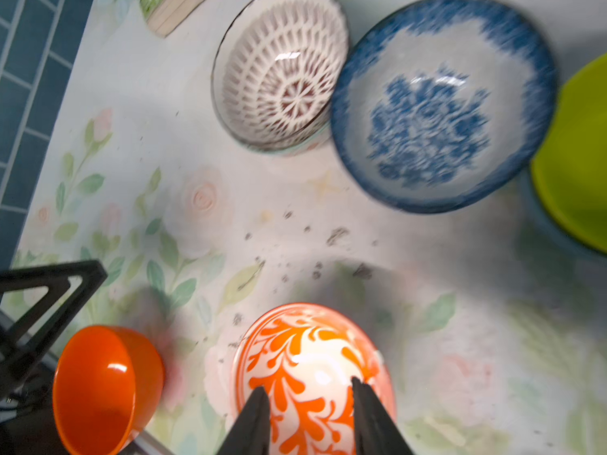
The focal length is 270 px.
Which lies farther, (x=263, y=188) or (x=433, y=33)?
(x=263, y=188)

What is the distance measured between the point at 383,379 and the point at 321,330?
6.3 cm

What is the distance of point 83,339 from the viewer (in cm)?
26.3

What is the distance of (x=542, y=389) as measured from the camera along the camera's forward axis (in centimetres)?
18.3

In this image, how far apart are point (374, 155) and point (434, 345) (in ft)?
0.468

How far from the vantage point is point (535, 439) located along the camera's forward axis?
18.0 cm

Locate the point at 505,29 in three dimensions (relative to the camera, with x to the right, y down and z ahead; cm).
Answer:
(11.2, -10.2, 15.5)

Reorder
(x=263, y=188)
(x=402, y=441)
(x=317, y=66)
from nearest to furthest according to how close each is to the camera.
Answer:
(x=402, y=441) → (x=317, y=66) → (x=263, y=188)

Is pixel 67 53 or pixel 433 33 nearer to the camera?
pixel 433 33

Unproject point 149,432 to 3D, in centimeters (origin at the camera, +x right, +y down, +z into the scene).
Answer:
(-16.5, 20.5, 28.4)

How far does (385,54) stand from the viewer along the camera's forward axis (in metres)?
0.184

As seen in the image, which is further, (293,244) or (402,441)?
(293,244)

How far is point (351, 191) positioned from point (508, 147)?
0.117m

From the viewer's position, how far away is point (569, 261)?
18.8 cm

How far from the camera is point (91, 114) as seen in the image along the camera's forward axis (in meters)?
0.405

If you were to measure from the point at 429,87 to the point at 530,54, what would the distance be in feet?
0.187

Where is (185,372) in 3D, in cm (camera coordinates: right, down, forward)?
(-12.4, 14.3, 28.1)

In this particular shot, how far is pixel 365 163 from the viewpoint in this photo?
0.623 feet

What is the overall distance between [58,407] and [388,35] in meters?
0.406

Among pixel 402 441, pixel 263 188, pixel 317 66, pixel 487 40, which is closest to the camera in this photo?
pixel 402 441

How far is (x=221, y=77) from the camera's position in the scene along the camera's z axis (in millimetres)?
230

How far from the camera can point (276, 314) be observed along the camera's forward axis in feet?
0.634

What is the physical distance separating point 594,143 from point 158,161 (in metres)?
0.402
